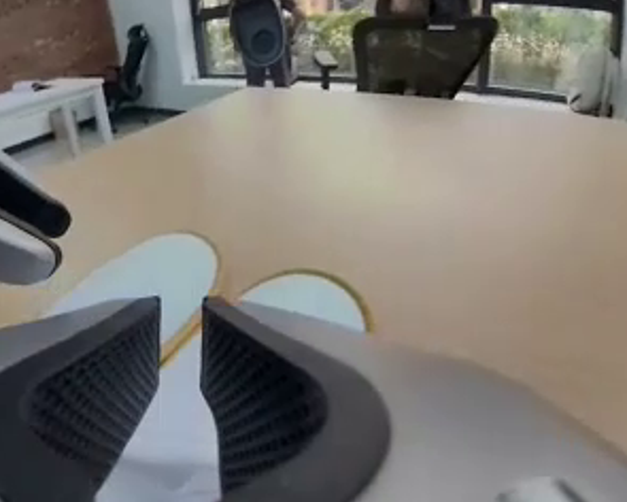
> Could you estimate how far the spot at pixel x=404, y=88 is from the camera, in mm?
1137 millimetres
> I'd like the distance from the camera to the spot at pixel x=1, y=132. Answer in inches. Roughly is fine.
73 inches
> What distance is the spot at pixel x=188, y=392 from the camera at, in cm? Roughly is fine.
17 centimetres
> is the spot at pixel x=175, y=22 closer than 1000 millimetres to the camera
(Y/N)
N
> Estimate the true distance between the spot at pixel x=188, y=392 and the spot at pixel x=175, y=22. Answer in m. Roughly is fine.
3.15 metres
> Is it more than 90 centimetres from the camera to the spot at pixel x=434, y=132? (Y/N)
N
